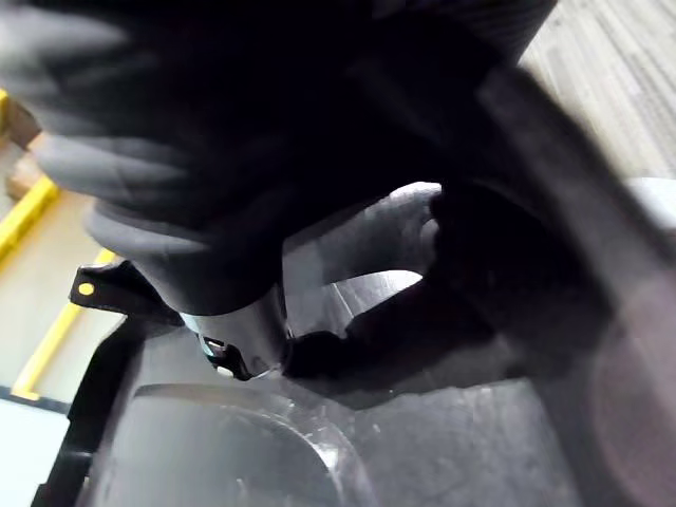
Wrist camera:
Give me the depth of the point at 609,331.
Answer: Roughly 3.2 in.
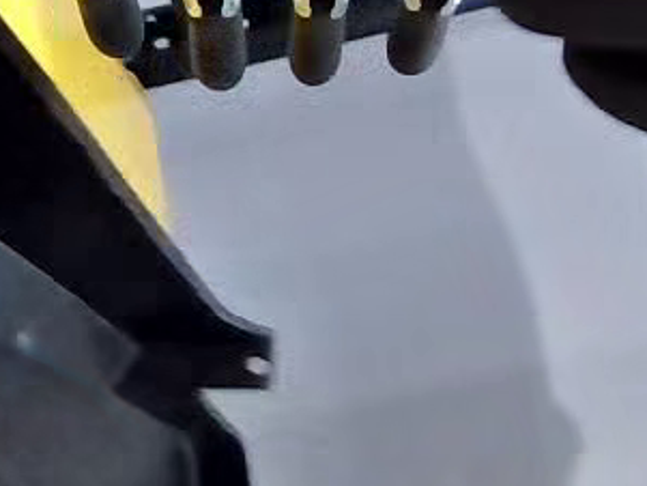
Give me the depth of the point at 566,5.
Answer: Roughly 3.2 in.
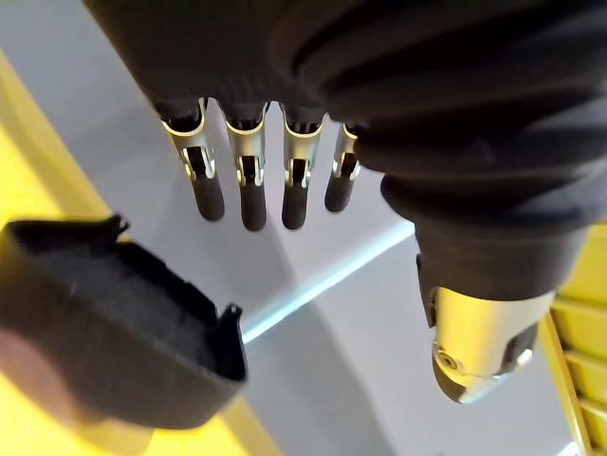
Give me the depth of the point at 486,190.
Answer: Roughly 2.5 in.
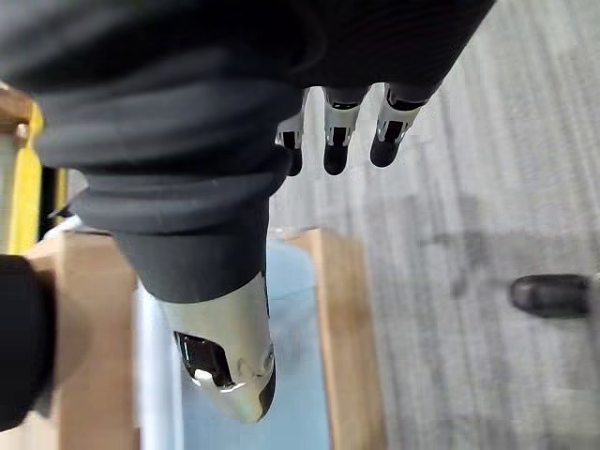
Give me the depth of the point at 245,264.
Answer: Roughly 2.8 in.
